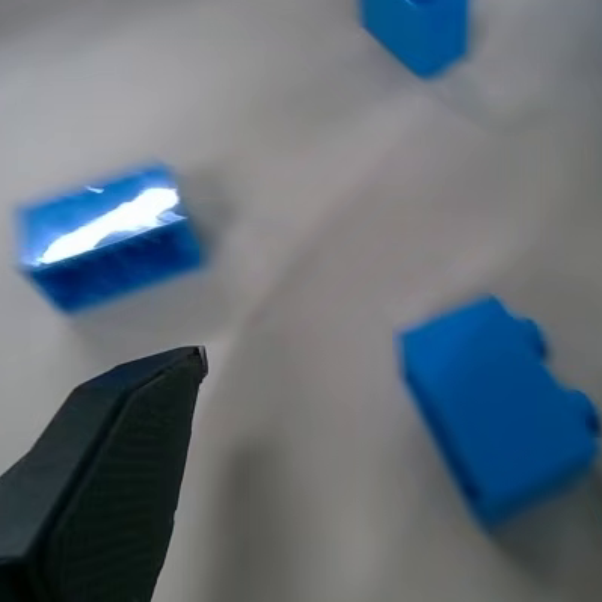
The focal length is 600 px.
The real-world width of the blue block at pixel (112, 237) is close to 3.3 cm.
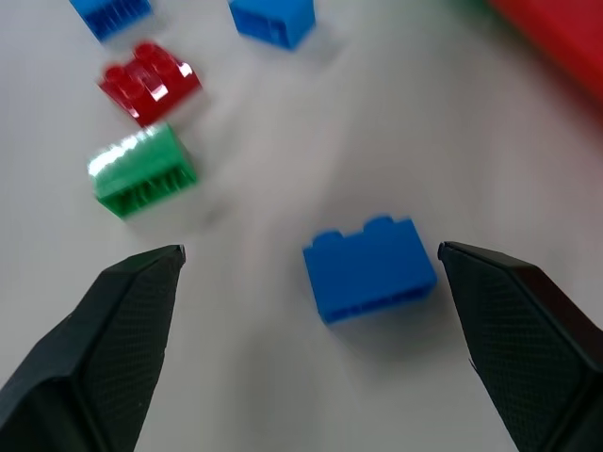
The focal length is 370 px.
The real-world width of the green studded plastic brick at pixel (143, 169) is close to 3.7 cm.
